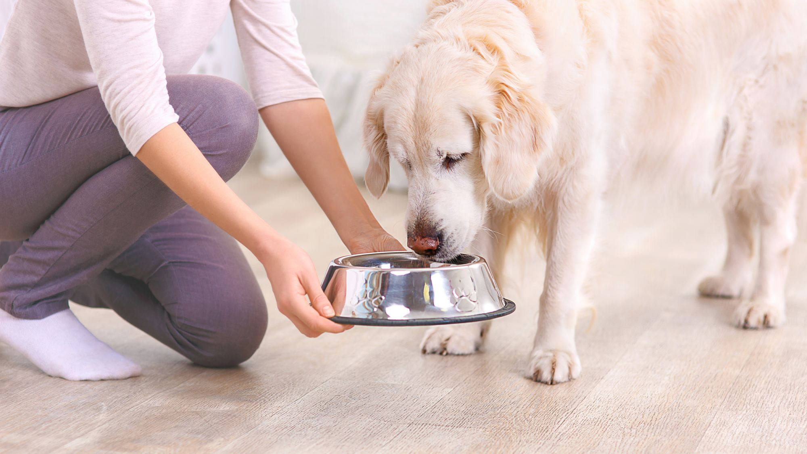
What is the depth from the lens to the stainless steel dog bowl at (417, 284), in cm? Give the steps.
Edges: (322, 288), (498, 288)
Actual size across the line of sight ≈ 22.5 cm
Size in the image = 498 − 322 = 176 px
Focal length ≈ 1870 px
Distance = focal length × actual size ÷ size in the image = 1870 × 22.5 ÷ 176 = 239.1 cm
